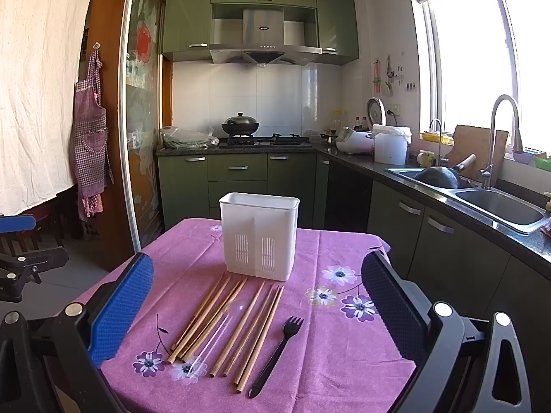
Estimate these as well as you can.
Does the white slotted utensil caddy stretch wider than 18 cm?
No.
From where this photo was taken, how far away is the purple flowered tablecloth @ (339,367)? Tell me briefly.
I'd estimate 27.0 cm.
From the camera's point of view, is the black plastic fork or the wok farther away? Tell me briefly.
The wok sits farther back.
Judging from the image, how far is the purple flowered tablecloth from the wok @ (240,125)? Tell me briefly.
Estimated: 198.1 cm.
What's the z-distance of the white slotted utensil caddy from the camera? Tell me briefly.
47.0 cm or so.
